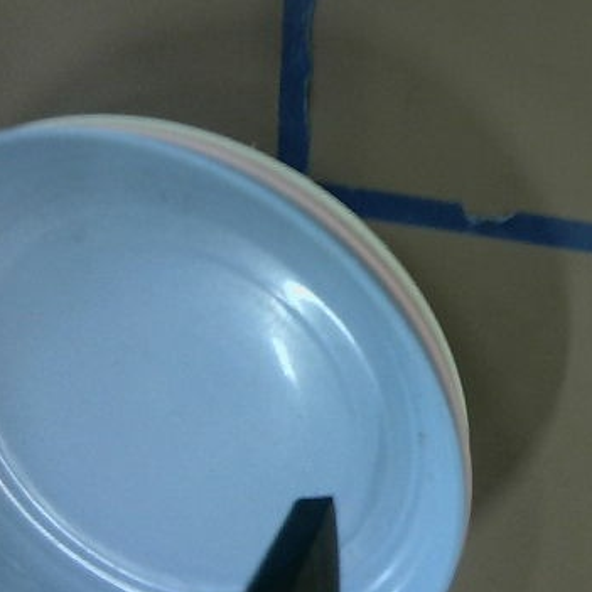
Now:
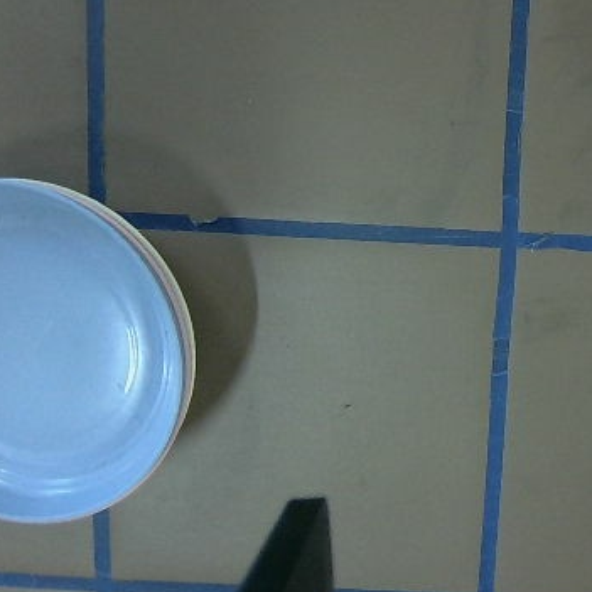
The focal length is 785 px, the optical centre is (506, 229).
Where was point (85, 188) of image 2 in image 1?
[269, 136]
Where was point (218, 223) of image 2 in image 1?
[516, 224]
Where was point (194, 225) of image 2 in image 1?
[471, 223]
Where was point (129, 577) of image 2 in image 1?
out of view
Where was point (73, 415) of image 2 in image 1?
[228, 516]
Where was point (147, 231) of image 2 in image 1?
[381, 225]
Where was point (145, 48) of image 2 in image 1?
out of view
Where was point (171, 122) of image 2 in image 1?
[450, 19]
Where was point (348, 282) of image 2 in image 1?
out of view
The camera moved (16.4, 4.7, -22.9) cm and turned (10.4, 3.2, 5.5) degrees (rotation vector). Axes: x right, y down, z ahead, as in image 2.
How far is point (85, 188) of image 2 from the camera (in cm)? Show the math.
Match in image 1: (269, 136)
Lens distortion: small
Without the rotation = (269, 136) rotated by (-10.4, -3.2, -5.5) degrees = (220, 304)
Shift in x = 220 - 85 = 135 px
Pixels from centre = 220 - 506 = -286 px
Depth = (focal length * move right - pixels from centre * move ahead) / shift = (785 * 16.4 - (-286) * (-22.9)) / 135 = (12874 - 6549.4) / 135 = 6324.6 / 135 = 46.8 cm
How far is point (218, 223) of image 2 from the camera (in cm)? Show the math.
Match in image 1: (516, 224)
Lens distortion: small
Without the rotation = (516, 224) rotated by (-10.4, -3.2, -5.5) degrees = (478, 369)
Shift in x = 478 - 218 = 260 px
Pixels from centre = 478 - 506 = -28 px
Depth = (focal length * move right - pixels from centre * move ahead) / shift = (785 * 16.4 - (-28) * (-22.9)) / 260 = (12874 - 641.2) / 260 = 12232.8 / 260 = 47.0 cm
